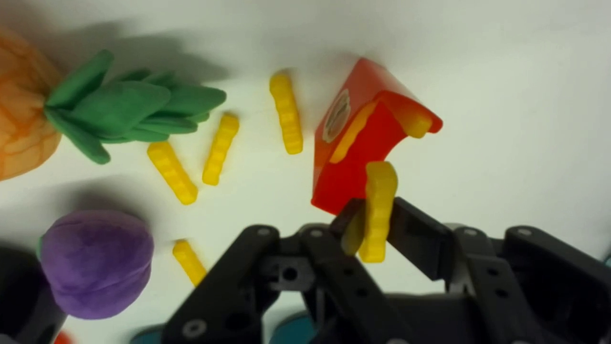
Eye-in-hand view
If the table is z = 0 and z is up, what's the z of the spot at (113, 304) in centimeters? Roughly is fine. 6 cm
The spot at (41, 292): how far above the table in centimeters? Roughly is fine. 3 cm
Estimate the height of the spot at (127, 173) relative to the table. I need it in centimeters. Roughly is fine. 0 cm
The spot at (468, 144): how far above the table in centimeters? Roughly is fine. 0 cm
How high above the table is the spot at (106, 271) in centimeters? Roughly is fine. 6 cm
